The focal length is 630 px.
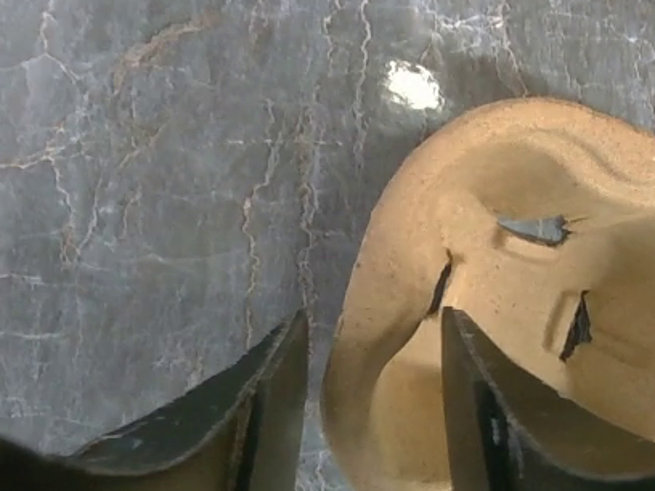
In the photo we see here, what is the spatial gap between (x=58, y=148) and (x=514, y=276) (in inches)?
4.87

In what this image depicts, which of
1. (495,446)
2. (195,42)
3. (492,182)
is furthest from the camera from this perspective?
(195,42)

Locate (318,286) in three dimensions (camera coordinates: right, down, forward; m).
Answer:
(-0.002, 0.011, 0.178)

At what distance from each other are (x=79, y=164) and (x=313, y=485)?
11.1cm

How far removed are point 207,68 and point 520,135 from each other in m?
0.084

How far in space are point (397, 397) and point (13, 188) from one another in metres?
0.111

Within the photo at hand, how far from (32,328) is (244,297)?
0.056 meters

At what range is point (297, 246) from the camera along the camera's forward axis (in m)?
0.176

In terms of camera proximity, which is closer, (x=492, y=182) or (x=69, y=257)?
(x=492, y=182)

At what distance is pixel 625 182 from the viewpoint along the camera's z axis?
0.134 metres

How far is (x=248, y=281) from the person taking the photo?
176 mm

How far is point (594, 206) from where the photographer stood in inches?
5.65

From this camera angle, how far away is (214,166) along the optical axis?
6.74 inches

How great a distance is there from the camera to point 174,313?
0.175 m

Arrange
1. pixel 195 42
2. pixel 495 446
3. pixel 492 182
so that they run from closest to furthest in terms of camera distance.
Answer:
pixel 495 446 → pixel 492 182 → pixel 195 42

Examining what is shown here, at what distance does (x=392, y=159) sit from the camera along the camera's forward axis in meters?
0.176

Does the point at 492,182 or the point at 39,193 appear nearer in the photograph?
the point at 492,182

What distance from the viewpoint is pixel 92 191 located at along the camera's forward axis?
0.169 metres

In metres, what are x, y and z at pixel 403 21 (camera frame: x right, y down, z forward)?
(0.021, -0.061, 0.171)

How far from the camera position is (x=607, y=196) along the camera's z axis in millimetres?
137

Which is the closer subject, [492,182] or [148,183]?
[492,182]

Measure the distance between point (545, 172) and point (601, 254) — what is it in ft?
0.118

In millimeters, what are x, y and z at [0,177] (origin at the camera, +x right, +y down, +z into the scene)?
(-83, -17, 166)
